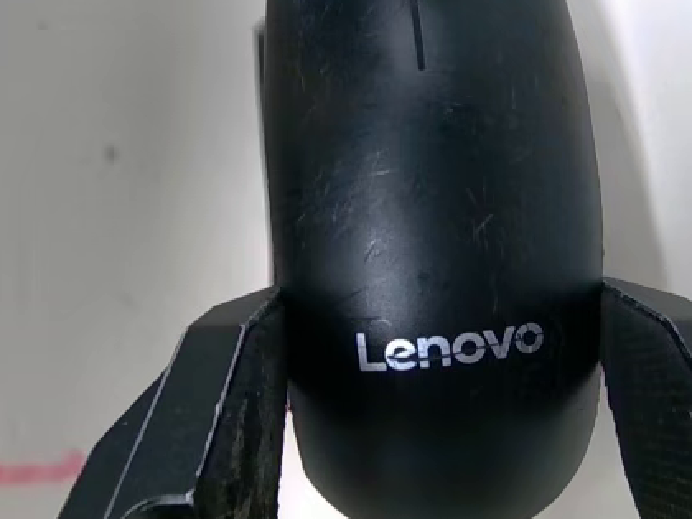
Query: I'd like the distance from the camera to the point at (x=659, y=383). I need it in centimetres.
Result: 7.3 centimetres
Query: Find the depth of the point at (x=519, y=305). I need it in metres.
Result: 0.087 metres
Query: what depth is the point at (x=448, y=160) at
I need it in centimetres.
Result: 9.2 centimetres
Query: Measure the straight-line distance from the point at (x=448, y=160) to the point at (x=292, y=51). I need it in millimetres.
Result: 35 millimetres
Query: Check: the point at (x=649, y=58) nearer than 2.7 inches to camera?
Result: Nope
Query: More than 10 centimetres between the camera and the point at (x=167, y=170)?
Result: Yep
